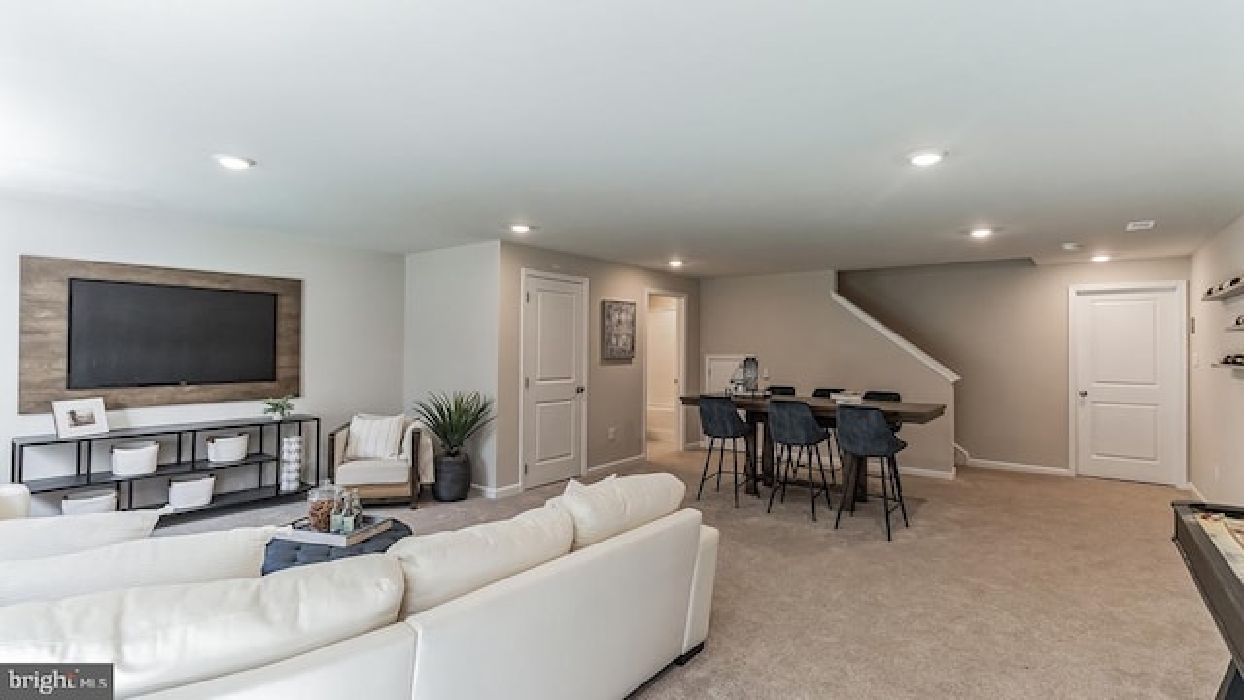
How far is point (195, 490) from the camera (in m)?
4.37
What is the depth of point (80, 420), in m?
4.07
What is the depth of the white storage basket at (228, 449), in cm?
457.4
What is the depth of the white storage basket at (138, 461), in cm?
409.4
